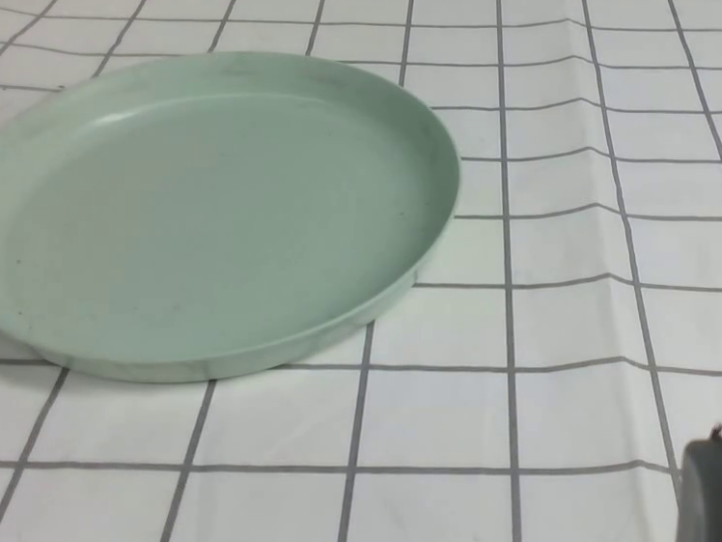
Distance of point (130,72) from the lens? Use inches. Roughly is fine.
15 in
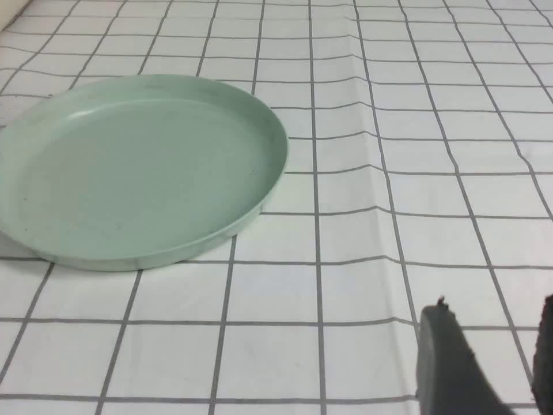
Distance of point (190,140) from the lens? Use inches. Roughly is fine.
14 in
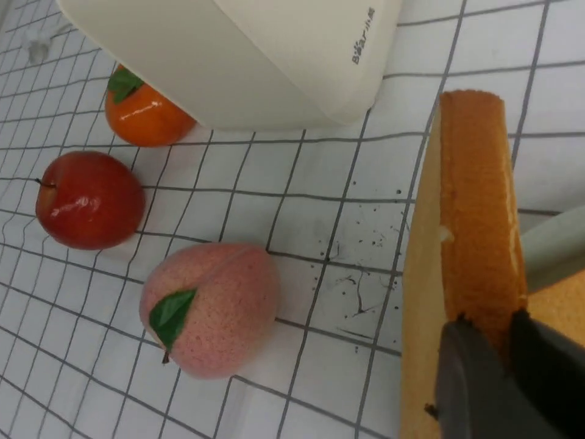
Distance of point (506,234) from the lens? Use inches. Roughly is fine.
5 in
